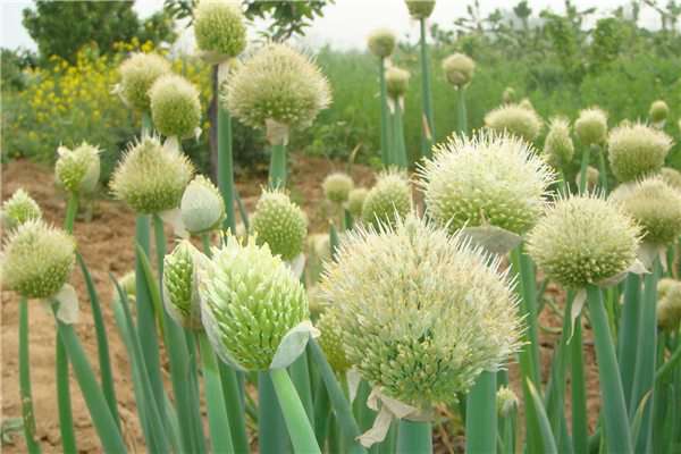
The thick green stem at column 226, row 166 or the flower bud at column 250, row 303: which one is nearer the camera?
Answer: The flower bud is the nearer one.
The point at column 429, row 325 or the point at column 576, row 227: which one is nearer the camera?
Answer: The point at column 429, row 325 is the nearer one.
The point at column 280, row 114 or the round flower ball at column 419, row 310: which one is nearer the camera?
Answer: The round flower ball at column 419, row 310 is the nearer one.
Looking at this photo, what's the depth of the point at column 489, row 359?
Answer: Close to 0.422 m.
